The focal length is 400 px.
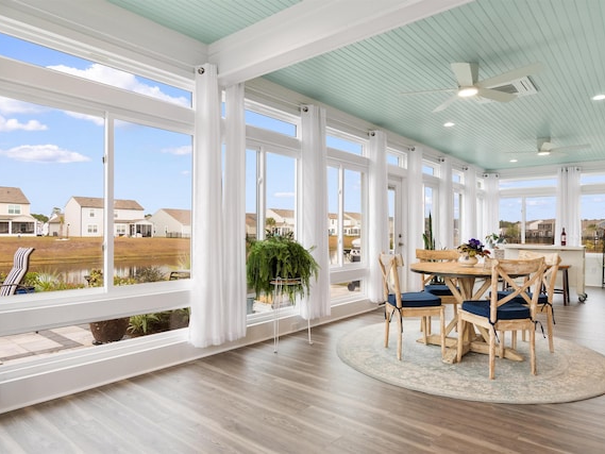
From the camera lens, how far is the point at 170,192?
4105 millimetres

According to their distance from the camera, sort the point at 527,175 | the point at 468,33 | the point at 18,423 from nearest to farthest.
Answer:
1. the point at 18,423
2. the point at 468,33
3. the point at 527,175

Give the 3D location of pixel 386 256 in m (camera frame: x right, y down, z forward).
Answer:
(0.95, 0.34, 4.53)

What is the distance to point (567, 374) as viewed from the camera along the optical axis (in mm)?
3450

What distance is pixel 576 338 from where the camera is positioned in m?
4.64

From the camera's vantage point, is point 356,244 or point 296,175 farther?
point 356,244

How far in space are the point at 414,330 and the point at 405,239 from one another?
9.37ft

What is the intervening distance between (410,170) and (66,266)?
6089mm

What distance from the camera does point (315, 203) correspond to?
531cm

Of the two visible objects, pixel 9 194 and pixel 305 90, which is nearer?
pixel 9 194

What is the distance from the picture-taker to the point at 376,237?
6.49 m

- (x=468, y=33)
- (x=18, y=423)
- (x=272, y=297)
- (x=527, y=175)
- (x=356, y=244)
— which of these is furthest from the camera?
(x=527, y=175)

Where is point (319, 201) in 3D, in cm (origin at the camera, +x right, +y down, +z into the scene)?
(23, -34, 537)

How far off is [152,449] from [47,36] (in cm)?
311

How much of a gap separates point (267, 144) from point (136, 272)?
2.16 m

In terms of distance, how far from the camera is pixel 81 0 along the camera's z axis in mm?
3236

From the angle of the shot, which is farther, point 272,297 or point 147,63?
point 272,297

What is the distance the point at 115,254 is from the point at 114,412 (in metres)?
1.37

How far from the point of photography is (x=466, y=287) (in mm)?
4250

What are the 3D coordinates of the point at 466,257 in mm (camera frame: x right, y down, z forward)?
(1813, 341, 4427)

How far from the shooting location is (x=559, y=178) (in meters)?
9.87

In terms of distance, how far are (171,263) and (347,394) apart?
2164 millimetres

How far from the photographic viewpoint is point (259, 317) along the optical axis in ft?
15.9
